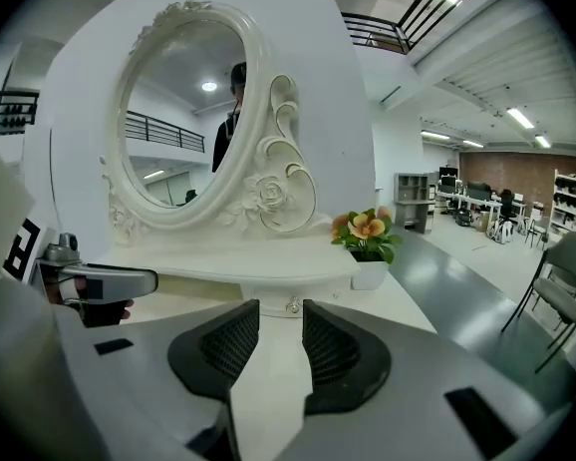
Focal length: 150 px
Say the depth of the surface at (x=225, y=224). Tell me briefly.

31.3 cm, roughly.

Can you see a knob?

yes

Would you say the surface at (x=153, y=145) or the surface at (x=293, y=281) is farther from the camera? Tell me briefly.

The surface at (x=153, y=145), by depth.

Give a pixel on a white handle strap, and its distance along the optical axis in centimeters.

I'd need a view that shows the white handle strap, and this one doesn't.

